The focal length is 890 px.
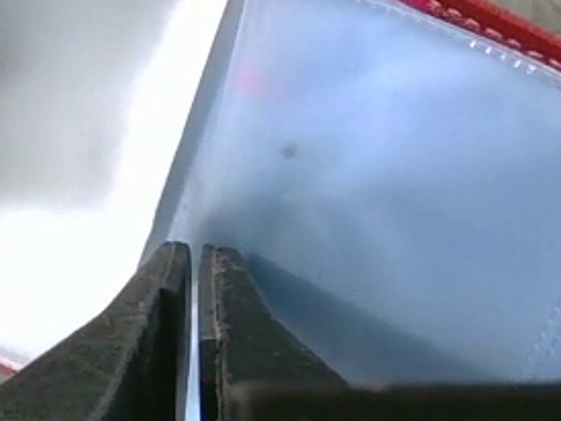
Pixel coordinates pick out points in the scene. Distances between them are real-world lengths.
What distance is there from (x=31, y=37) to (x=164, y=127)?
3.0 cm

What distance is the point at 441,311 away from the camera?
0.131m

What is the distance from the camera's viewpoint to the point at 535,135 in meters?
0.118

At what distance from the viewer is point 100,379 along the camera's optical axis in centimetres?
8.8

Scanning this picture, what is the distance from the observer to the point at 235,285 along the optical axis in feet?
0.402

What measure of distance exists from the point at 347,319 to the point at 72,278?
5.6 centimetres

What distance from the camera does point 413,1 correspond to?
12.4 centimetres

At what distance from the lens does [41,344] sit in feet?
0.579

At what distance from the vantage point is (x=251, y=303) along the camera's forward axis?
0.375ft

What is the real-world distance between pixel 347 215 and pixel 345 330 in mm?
19

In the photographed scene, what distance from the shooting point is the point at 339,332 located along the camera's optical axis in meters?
0.141

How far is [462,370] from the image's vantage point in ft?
0.436

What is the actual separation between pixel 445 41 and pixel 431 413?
0.303 feet

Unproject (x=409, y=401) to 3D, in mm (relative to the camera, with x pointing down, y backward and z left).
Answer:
(7, -34, -5)

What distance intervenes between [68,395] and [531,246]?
6.8 centimetres

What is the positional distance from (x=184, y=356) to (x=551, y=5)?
0.074 meters

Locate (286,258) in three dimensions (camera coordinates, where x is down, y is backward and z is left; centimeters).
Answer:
(0.7, -14.1, -0.1)

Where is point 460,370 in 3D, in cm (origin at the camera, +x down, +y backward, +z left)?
(2.3, -13.3, -2.6)
